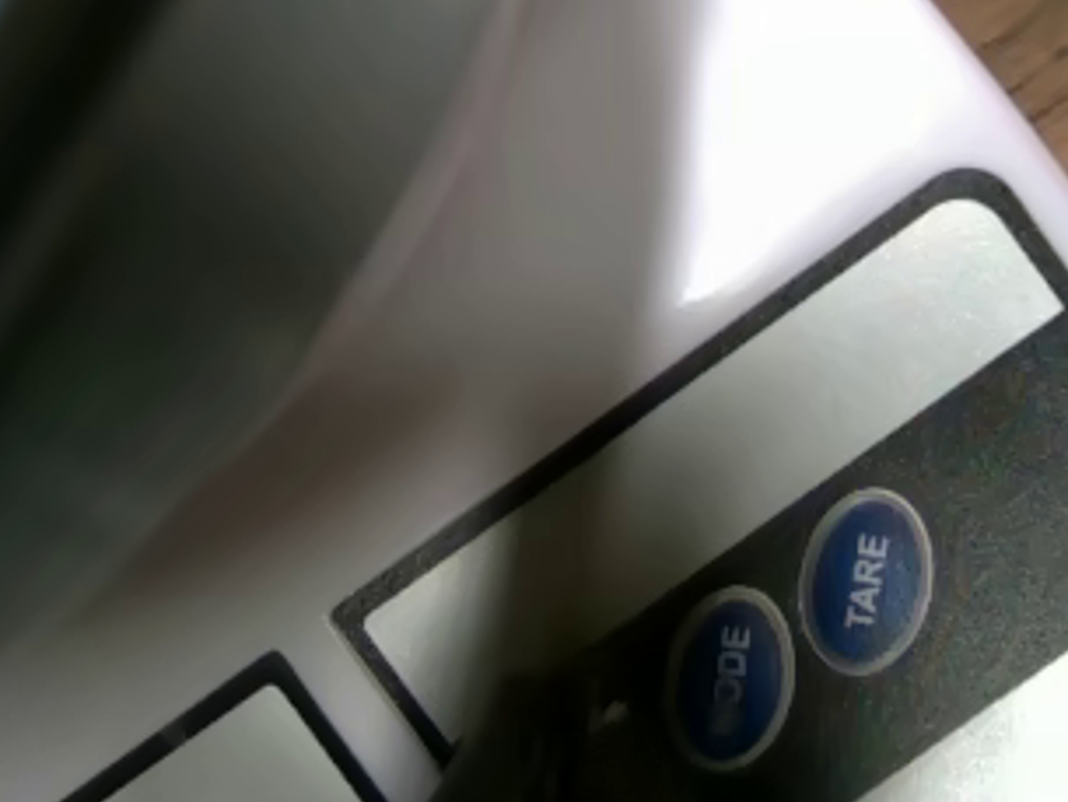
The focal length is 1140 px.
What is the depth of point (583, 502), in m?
0.097
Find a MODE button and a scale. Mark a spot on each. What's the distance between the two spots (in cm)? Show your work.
MODE button: pixel (733, 674), depth ≈ 9.7 cm
Scale: pixel (863, 330), depth ≈ 9.6 cm
Gap across the image ≈ 3.1 cm
Depth gap = 9.7 - 9.6 = 0.1 cm
Distance = √(gap across the image² + depth gap²) = √(3.1² + 0.1²) = 3.1 cm
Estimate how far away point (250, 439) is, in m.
0.100
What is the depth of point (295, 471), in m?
0.099
